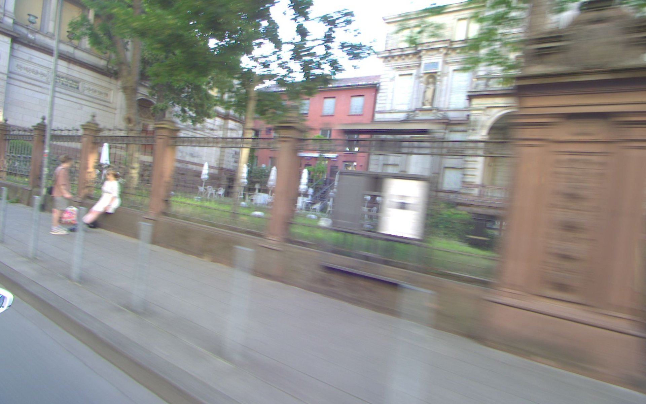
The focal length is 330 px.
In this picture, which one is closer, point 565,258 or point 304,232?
point 565,258

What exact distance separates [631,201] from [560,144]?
2.69 feet

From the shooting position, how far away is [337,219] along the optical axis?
15.5ft

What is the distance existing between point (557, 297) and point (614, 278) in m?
0.52

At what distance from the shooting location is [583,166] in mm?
3420

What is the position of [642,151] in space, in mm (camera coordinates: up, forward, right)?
(539, 3121, 2988)

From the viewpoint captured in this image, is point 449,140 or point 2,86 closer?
point 449,140

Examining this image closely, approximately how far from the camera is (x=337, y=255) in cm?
483

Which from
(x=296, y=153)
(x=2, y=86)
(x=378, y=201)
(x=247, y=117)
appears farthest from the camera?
(x=2, y=86)

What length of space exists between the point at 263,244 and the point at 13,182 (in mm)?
11733

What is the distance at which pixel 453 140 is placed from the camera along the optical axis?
4.09m

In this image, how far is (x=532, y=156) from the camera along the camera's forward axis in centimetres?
357

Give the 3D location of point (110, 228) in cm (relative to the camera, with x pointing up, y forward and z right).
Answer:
(-40, 791, -509)

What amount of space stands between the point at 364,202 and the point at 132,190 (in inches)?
246

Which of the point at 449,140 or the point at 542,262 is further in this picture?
the point at 449,140

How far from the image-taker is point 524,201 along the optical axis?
360 cm

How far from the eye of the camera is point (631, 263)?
3136 mm

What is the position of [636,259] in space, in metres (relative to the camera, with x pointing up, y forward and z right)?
(-0.44, 3.11, 2.92)

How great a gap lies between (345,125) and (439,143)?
4.17ft

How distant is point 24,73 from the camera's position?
19.8 metres

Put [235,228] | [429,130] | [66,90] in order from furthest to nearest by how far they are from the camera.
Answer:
[66,90] > [235,228] > [429,130]

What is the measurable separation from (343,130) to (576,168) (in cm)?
279

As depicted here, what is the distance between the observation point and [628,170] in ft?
10.4
